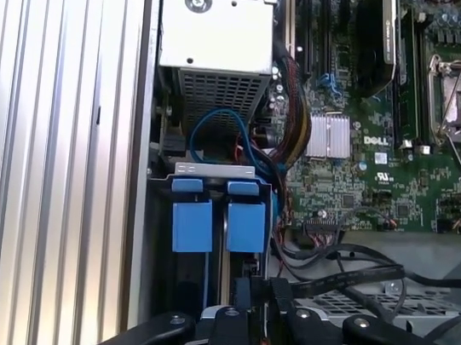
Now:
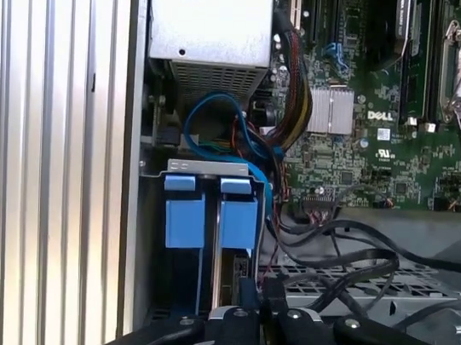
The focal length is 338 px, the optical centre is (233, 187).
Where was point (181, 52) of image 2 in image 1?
[189, 61]
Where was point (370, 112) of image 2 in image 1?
[366, 138]
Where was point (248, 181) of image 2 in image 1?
[255, 183]
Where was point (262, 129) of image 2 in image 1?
[263, 150]
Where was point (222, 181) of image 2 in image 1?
[229, 183]
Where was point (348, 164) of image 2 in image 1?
[348, 188]
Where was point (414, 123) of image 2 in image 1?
[409, 145]
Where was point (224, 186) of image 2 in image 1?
[231, 188]
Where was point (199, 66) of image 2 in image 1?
[206, 74]
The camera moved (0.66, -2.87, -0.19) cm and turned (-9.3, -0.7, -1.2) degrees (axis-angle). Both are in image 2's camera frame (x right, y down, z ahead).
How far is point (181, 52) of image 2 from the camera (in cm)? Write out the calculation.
Match in image 1: (189, 61)
Lens distortion: small
Corrected for the turn = (189, 61) rotated by (9.3, 0.7, 1.2) degrees = (193, -7)
Shift in y = -7 − 52 = -59 px
Pixels from centre = -7 − 187 = -194 px
Depth = (focal length × move down − pixels from centre × move ahead) ÷ shift = (338 × (-2.87) − (-194) × (-0.19)) ÷ (-59) = (-970.06 − 36.86) ÷ (-59) = -1006.92 ÷ (-59) = 17.1 cm
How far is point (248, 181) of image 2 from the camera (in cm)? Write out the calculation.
Match in image 1: (255, 183)
Lens distortion: small
Corrected for the turn = (255, 183) rotated by (9.3, 0.7, 1.2) degrees = (260, 128)
Shift in y = 128 − 181 = -53 px
Pixels from centre = 128 − 187 = -59 px
Depth = (focal length × move down − pixels from centre × move ahead) ÷ shift = (338 × (-2.87) − (-59) × (-0.19)) ÷ (-53) = (-970.06 − 11.21) ÷ (-53) = -981.27 ÷ (-53) = 18.5 cm
